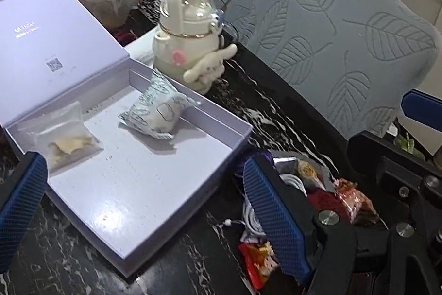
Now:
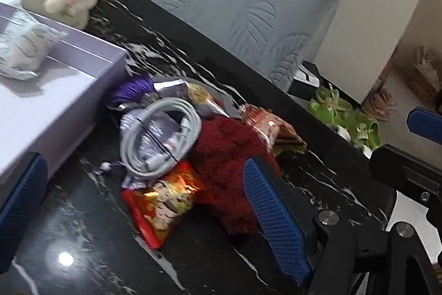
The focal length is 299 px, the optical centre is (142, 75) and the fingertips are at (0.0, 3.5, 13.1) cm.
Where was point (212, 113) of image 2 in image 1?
[314, 187]
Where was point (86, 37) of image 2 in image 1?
[217, 108]
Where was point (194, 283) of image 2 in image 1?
out of view
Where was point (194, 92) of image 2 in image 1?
[303, 168]
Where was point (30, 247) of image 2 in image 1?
[160, 281]
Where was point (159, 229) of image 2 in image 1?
[263, 275]
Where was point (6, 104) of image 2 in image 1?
[142, 158]
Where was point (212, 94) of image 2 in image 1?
[316, 169]
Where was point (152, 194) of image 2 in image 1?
[263, 249]
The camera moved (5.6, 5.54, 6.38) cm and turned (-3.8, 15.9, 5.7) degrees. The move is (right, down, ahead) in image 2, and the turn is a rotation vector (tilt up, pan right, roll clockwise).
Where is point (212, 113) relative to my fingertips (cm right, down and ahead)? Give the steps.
In image 1: (314, 187)
Lens distortion: too large to triangulate
Depth ≈ 27.1 cm
Right of the camera ≈ 6.6 cm
Down from the camera ≈ 3.6 cm
Offset = (right, down, depth) - fingertips = (6.6, 3.6, 27.1) - (0.0, 3.5, 13.1) = (6.6, 0.1, 14.0) cm
Would closing now pinch that exact spot? no
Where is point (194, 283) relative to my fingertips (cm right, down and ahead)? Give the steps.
In image 1: out of view, so can't triangulate
Depth ≈ 18.6 cm
Right of the camera ≈ 4.0 cm
Down from the camera ≈ 16.0 cm
Offset = (right, down, depth) - fingertips = (4.0, 16.0, 18.6) - (0.0, 3.5, 13.1) = (4.0, 12.5, 5.5) cm
Would closing now pinch that exact spot? no
